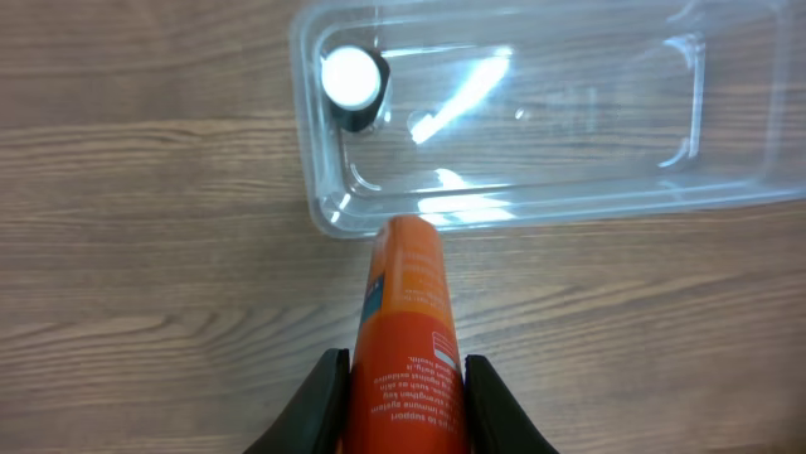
Q: If the two objects were slid sideways until they lined up along the camera's line of sight, which would be blocked from view, the orange tube near [407, 405] or the white cap near [350, 73]?
A: the white cap
Q: Which of the white cap near [350, 73] or the orange tube near [407, 405] leaves more empty space between itself and the top of the image?
A: the orange tube
